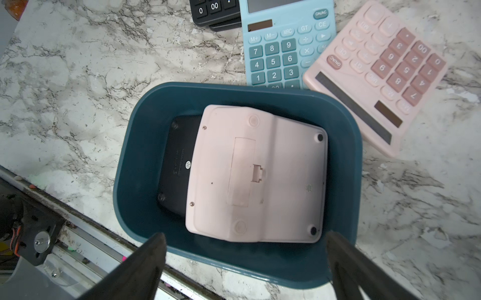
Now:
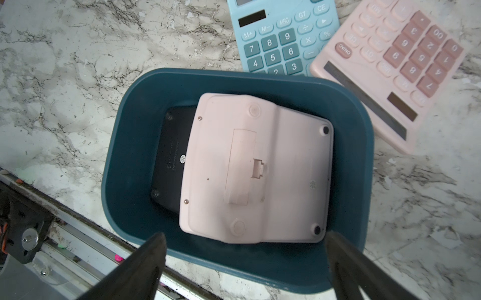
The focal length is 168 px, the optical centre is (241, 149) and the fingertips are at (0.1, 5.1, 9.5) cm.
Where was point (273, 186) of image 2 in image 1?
[271, 189]
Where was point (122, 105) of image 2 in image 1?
[133, 115]
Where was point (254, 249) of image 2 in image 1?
[255, 249]
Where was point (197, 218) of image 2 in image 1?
[202, 219]
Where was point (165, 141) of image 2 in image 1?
[171, 148]
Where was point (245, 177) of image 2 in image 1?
[245, 181]
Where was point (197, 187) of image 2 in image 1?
[202, 190]
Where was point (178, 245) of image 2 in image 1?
[183, 245]
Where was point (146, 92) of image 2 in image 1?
[155, 103]
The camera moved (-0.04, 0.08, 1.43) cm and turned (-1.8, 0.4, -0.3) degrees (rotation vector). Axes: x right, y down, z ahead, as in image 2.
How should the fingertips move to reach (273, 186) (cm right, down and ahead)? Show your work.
Match in image 1: (271, 189)
Lens distortion: small
Without the rotation = (271, 189) rotated by (1.8, -0.4, 0.3) degrees = (269, 184)
Disparity in x = 269 − 273 = -4 px, too small to triangulate
Depth ≈ 14.5 cm
Right of the camera ≈ 2.7 cm
Down from the camera ≈ 3.0 cm
Offset = (right, down, depth) − fingertips = (2.7, 3.0, 14.5) − (0.1, 5.1, 9.5) = (2.6, -2.1, 5.0) cm
Is that point where the fingertips would close? no
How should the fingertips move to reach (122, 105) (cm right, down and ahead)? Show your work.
Match in image 1: (133, 115)
Lens distortion: small
Without the rotation = (133, 115) rotated by (1.8, -0.4, 0.3) degrees = (131, 109)
Disparity in x = 131 − 122 = 9 px, too small to triangulate
Depth ≈ 17.9 cm
Right of the camera ≈ -12.7 cm
Down from the camera ≈ -4.3 cm
Offset = (right, down, depth) − fingertips = (-12.7, -4.3, 17.9) − (0.1, 5.1, 9.5) = (-12.8, -9.4, 8.4) cm
Is that point where the fingertips would close? no
